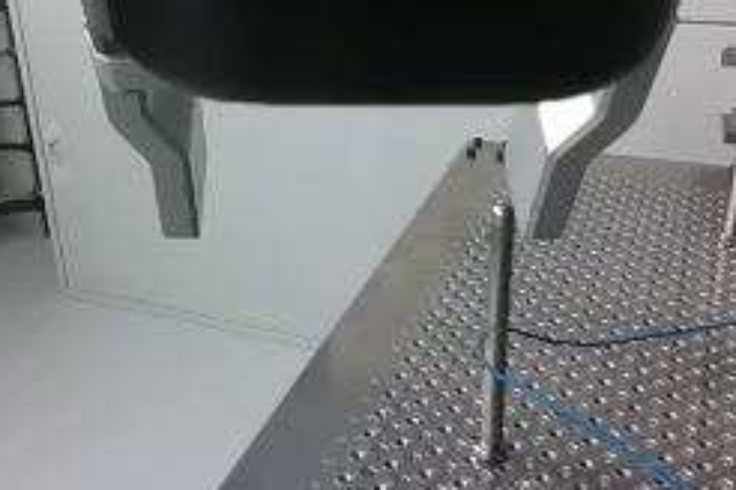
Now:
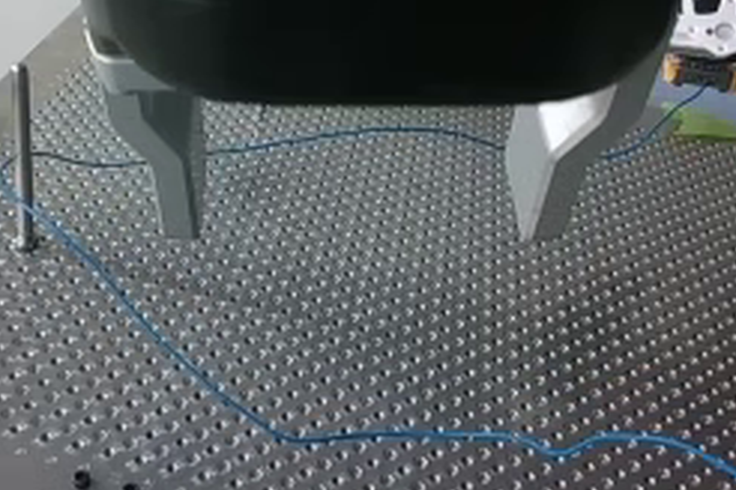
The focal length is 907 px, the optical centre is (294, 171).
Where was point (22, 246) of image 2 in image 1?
[488, 458]
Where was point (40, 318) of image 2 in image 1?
out of view
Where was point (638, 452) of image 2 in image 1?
out of view
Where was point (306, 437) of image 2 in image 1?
out of view
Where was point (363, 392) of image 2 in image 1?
out of view
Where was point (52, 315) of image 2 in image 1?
out of view
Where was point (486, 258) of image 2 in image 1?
out of view
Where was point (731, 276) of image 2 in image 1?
out of view
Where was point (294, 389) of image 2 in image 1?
out of view
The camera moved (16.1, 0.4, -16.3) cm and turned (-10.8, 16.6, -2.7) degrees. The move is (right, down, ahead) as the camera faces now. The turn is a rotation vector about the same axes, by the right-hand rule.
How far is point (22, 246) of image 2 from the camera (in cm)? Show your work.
Match in image 1: (488, 458)
Lens distortion: small
With the camera's turn undone = (488, 458) rotated by (10.8, -16.6, 2.7) degrees = (210, 276)
Parallax in x = 210 - 22 = 188 px
Pixels from centre = 210 - 294 = -84 px
Depth = (focal length × move right - pixels from centre × move ahead) / parallax = (907 × 16.1 - (-84) × (-16.3)) / 188 = (14602.7 - 1369.2) / 188 = 13233.5 / 188 = 70.4 cm
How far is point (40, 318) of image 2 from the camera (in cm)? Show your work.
Match in image 1: out of view, so can't triangulate
Estimated depth ≈ 64.7 cm
